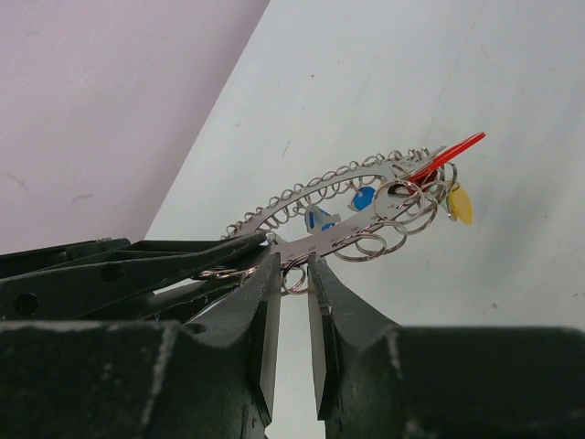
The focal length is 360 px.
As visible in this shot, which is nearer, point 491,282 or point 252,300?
point 252,300

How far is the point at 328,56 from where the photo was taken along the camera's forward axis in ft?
1.752

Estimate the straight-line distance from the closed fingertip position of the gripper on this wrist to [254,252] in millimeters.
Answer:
44

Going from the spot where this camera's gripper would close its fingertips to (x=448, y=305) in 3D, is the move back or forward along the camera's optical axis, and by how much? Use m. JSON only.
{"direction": "forward", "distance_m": 0.179}

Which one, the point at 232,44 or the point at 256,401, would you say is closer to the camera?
the point at 256,401

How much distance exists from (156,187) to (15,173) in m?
0.230

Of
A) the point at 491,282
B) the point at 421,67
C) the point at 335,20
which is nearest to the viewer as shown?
the point at 491,282

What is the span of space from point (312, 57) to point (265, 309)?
54.4cm

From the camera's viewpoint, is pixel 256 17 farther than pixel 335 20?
Yes

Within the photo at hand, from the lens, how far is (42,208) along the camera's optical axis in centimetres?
60.5

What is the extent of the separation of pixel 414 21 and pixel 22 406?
53.5 cm

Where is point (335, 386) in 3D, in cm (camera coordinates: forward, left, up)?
(5.6, -0.6, -2.6)

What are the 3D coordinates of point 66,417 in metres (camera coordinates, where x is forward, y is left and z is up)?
(0.030, 0.019, -0.016)

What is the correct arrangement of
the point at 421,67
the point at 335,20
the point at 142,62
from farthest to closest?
the point at 142,62, the point at 335,20, the point at 421,67

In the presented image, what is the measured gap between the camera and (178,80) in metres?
0.672

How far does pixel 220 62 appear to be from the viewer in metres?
0.712

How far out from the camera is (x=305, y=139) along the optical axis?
512 millimetres

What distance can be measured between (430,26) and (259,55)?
0.320 meters

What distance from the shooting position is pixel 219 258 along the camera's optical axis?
0.569 ft

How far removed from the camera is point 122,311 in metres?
0.147

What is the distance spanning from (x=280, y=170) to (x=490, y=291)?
319mm

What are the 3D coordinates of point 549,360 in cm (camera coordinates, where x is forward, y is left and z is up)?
(3.2, -2.3, -1.3)

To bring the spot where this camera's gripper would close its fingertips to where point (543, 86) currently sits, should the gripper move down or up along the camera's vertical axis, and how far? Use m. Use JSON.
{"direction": "up", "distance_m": 0.146}

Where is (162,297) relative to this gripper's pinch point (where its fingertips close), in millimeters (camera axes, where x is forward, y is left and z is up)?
(11, 59, -17)

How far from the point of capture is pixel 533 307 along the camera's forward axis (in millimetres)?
289

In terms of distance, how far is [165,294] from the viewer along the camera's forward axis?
16.2 centimetres

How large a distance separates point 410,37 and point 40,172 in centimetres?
60.4
